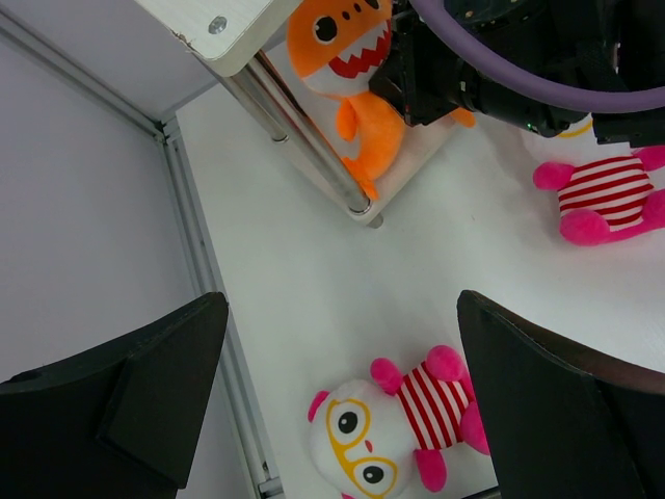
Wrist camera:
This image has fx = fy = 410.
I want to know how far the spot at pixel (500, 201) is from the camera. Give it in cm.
49.0cm

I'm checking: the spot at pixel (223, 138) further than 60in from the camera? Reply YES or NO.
NO

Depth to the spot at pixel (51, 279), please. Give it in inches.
17.0in

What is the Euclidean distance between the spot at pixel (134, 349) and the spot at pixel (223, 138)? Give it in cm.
62.8cm

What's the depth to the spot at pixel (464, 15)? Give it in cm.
20.2cm

